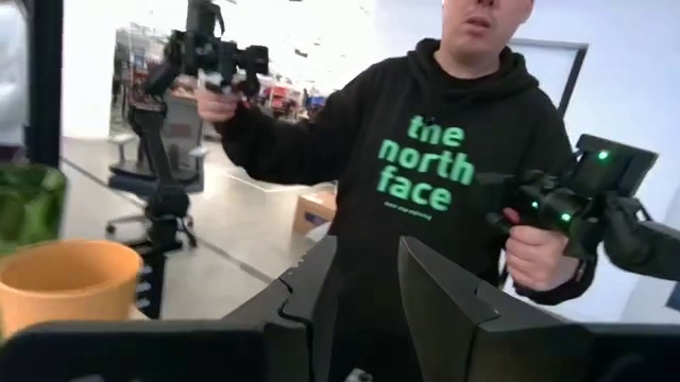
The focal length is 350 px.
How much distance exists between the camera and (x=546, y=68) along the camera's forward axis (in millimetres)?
2650

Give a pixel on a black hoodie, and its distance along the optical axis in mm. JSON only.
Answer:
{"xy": [446, 171], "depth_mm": 610}

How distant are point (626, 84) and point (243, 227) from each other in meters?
3.260

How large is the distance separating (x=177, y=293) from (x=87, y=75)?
127.19 inches

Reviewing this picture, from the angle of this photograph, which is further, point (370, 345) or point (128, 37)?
point (128, 37)

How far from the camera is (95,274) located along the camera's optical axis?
0.286 m

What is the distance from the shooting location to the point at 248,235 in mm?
3098

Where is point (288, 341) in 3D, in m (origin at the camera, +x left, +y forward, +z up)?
(0.007, 0.044, -0.019)

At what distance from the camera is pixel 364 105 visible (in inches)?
27.94

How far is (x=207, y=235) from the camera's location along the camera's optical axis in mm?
2924

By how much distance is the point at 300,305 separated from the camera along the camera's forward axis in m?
0.063

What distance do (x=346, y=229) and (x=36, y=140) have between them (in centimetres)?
55.2

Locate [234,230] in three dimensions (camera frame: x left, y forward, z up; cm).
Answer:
(98.7, 313.4, -33.7)

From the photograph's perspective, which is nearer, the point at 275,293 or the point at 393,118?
the point at 275,293

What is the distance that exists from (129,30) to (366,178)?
4.618 meters

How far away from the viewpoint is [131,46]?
159.46 inches

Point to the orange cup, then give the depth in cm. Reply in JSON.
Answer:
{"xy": [64, 280], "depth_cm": 27.3}

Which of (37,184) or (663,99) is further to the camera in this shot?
(663,99)

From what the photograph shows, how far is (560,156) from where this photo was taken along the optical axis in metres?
0.578
